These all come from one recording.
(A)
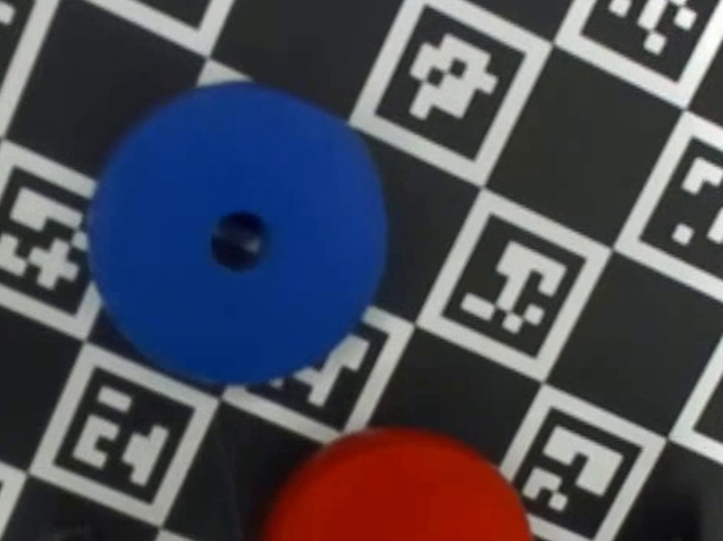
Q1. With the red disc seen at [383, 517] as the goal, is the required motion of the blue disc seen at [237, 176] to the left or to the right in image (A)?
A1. Right.

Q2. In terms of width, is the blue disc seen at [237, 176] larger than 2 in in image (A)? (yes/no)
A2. No.

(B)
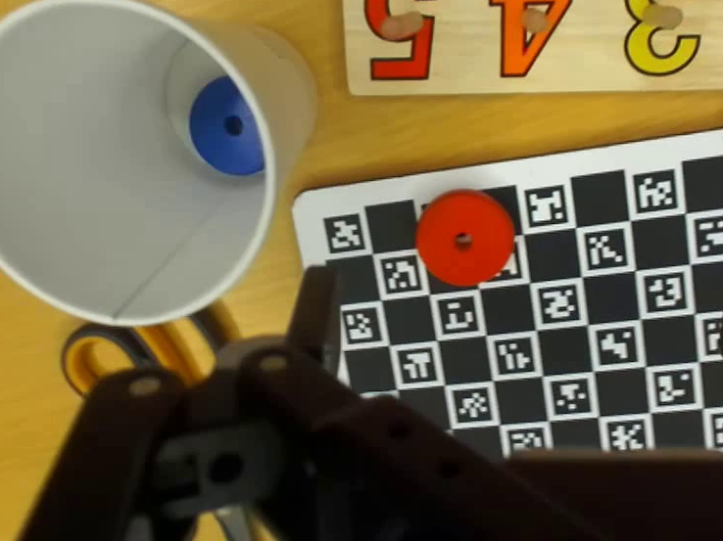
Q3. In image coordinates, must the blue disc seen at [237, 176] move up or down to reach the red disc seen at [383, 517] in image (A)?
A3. Down.

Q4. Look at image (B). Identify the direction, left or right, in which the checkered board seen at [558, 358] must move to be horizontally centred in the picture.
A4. Left.

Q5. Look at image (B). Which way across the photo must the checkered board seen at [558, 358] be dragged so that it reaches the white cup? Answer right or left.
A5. Left.

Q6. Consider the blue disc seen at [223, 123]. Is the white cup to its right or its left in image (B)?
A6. Left.

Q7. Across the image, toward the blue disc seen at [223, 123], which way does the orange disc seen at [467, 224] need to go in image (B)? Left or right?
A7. Left.

